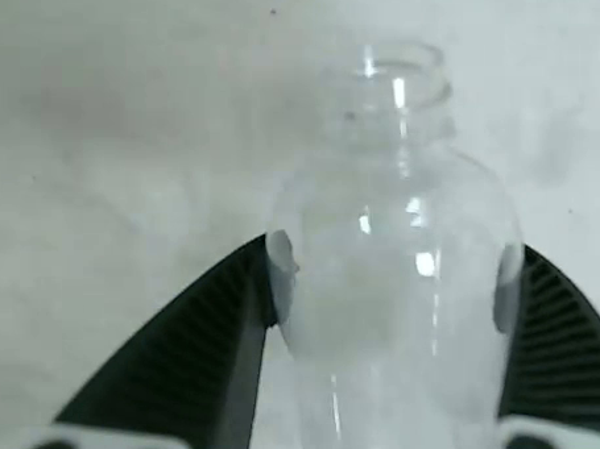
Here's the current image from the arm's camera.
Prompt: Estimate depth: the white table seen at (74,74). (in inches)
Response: Measured from the camera, the white table seen at (74,74) is 5.5 in away.

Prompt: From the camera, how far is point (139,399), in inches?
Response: The camera sees point (139,399) at a depth of 3.5 in.

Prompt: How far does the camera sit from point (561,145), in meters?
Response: In this image, the depth of point (561,145) is roughly 0.134 m.

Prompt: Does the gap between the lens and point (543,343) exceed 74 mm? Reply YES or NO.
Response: YES.

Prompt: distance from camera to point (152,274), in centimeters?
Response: The range from the camera to point (152,274) is 16.6 cm.

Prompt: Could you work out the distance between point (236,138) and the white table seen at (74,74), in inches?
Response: Going straight from point (236,138) to the white table seen at (74,74) covers 1.5 in.

